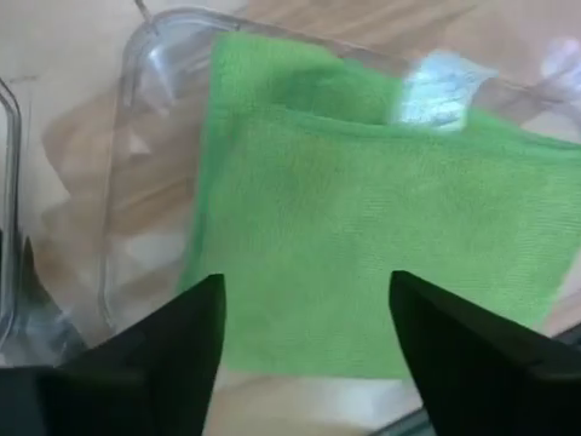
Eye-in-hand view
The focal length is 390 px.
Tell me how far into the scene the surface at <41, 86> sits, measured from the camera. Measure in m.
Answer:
Somewhere near 0.147m.
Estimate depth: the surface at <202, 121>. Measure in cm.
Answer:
Roughly 16.2cm from the viewpoint.
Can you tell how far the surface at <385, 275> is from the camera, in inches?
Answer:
The camera is 5.7in from the surface at <385, 275>.
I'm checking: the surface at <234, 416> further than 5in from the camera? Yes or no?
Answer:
yes
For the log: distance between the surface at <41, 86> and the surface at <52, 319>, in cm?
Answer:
My estimate is 10.0cm.
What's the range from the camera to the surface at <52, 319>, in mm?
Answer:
That's 170mm.
